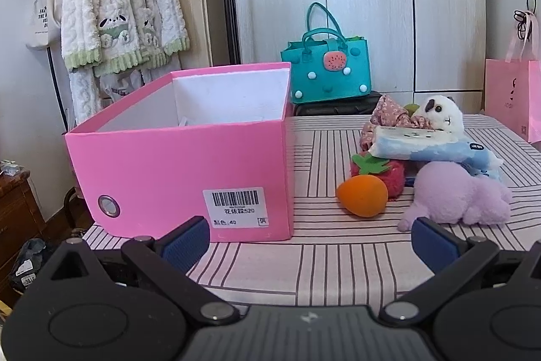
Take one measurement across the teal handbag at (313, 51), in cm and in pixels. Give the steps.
True span ≈ 29.9 cm
Edges: (281, 56), (367, 45)
Apparent span = √((367 - 281)² + (56 - 45)²) = 87 px
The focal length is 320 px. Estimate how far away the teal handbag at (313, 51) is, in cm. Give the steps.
Depth = focal length · true span / apparent span = 320 · 29.9 / 87 = 110.0 cm
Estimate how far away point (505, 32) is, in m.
1.015
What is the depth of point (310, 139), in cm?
47.8
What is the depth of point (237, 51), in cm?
123.8
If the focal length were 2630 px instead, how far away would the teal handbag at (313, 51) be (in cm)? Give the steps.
Depth = focal length · true span / apparent span = 2630 · 29.9 / 87 = 903.9 cm
